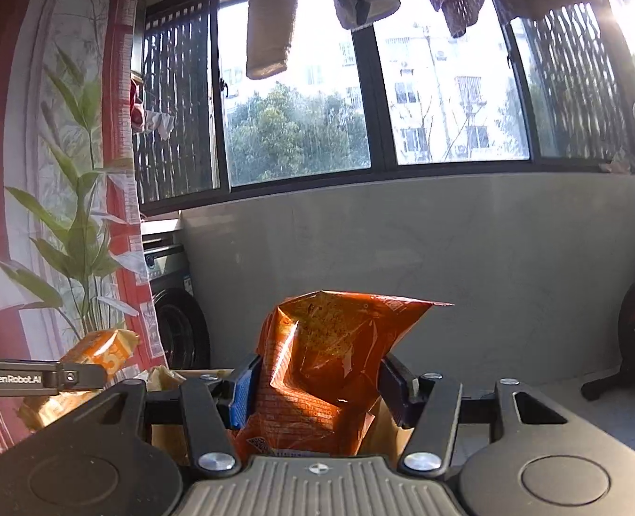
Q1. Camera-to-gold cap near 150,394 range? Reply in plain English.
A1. I can't find the gold cap in this picture.

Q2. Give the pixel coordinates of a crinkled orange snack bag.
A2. 321,368

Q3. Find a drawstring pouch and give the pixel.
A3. I can't spot any drawstring pouch.

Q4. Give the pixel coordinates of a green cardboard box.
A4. I don't see a green cardboard box.

